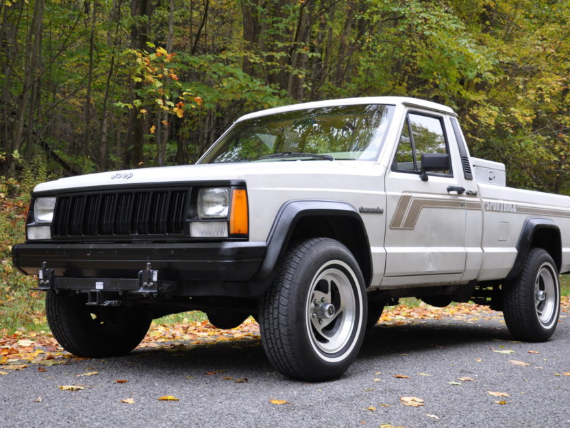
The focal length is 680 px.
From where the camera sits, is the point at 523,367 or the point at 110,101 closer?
the point at 523,367

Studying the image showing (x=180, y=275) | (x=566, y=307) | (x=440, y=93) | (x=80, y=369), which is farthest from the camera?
(x=440, y=93)

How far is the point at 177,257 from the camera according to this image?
4064 millimetres

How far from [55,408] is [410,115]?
358 centimetres

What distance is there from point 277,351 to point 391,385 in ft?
2.58

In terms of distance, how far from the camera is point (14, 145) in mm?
14973

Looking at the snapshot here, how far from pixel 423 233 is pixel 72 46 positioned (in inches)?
634

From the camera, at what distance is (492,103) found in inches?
667

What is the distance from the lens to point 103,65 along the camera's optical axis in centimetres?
1841

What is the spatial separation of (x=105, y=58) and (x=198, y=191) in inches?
566

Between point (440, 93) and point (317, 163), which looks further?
point (440, 93)

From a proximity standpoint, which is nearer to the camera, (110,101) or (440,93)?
(440,93)

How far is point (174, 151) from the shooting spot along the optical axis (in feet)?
70.1

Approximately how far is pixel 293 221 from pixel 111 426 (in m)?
1.59

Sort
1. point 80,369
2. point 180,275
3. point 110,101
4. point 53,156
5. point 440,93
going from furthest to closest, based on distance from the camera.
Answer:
1. point 110,101
2. point 53,156
3. point 440,93
4. point 80,369
5. point 180,275

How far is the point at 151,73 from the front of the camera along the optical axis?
12.2 metres

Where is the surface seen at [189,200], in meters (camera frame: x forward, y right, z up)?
(4.11, -0.57, 0.08)

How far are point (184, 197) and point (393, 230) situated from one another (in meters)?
1.74

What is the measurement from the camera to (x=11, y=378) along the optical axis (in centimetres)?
445

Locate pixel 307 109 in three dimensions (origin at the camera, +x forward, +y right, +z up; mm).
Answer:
(5864, 198, 899)

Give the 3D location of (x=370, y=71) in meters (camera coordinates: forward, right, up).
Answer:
(17.88, 2.24, 3.74)

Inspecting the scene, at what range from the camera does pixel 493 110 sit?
15617 millimetres

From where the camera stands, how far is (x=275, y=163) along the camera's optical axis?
450 cm
